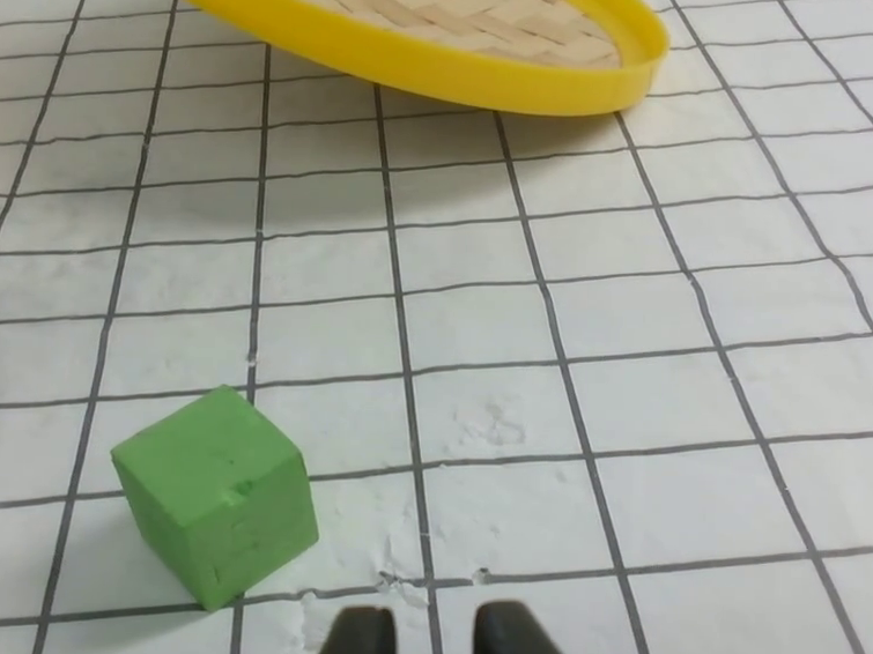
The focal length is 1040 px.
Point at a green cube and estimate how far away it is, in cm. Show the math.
Pixel: (214, 497)
Endpoints: (166, 416), (276, 571)
Apparent size = sqrt((276 - 166)**2 + (571 - 416)**2) = 190 px
True size ~ 4.5 cm
Distance = focal length * true size / apparent size = 1040 * 4.5 / 190 = 24.6 cm
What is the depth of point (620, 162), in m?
0.377
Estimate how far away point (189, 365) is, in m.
0.313
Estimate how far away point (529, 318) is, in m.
0.318
